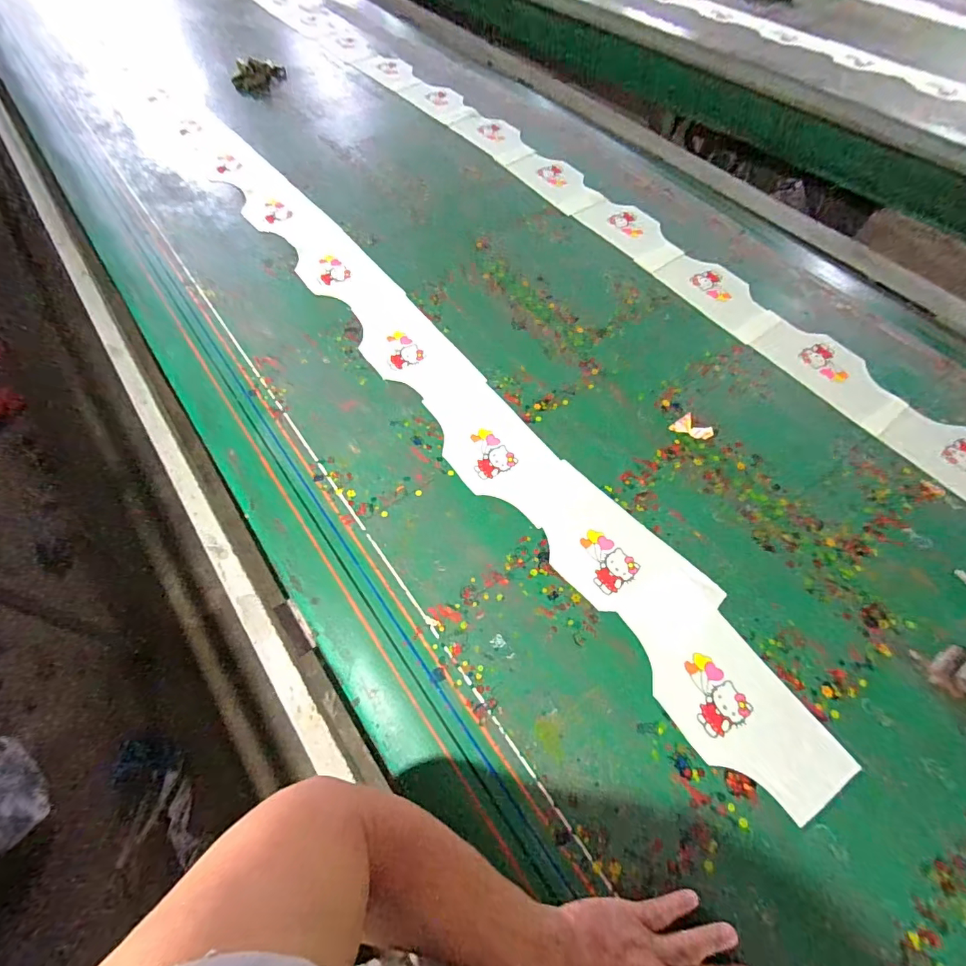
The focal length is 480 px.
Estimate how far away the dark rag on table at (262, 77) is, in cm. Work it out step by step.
Edge pixels: (231, 77), (287, 77)
Real span ≈ 15.1 cm
Span in pixels = 287 - 231 = 56 px
Depth = focal length × real span / span in pixels = 480 × 15.1 / 56 = 129.4 cm
